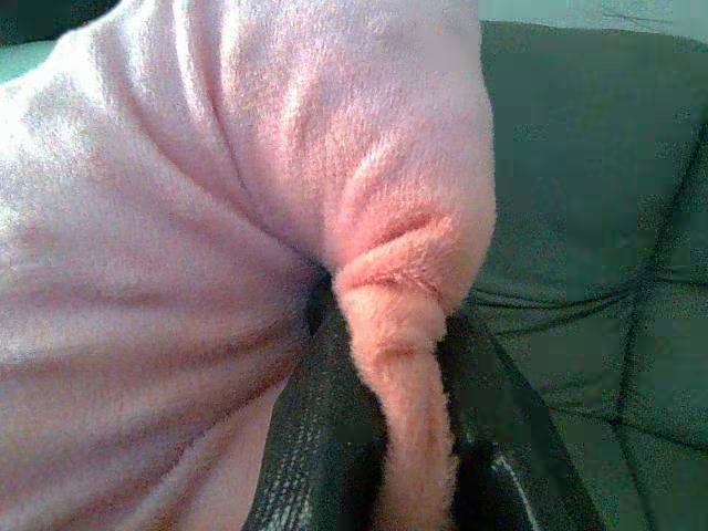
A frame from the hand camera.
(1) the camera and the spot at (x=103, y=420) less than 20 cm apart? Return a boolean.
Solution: true
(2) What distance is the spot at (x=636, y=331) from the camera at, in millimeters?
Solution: Looks like 673 mm.
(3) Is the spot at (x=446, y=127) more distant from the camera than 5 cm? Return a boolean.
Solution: true
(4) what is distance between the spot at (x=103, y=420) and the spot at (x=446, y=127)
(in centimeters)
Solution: Best guess: 7.9 cm.
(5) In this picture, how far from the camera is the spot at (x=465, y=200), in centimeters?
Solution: Its depth is about 6.8 cm.
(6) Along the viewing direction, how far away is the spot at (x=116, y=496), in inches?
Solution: Roughly 3.2 in from the viewpoint.
